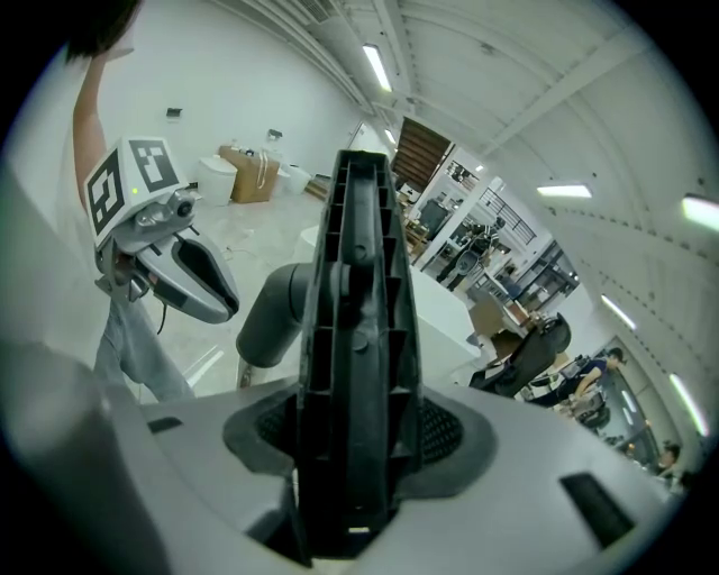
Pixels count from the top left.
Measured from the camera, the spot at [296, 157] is 3012 mm away.
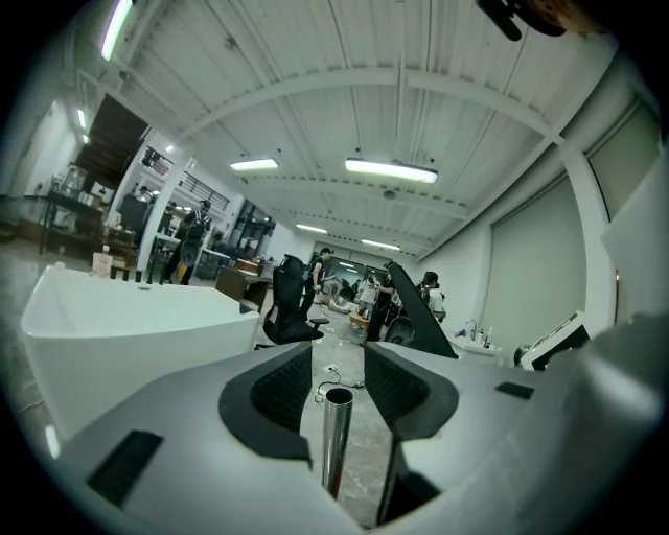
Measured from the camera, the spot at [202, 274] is 3351 mm away.
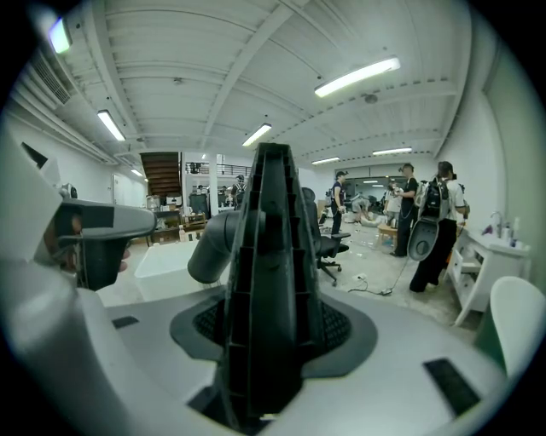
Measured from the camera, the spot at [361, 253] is 2181 mm away.
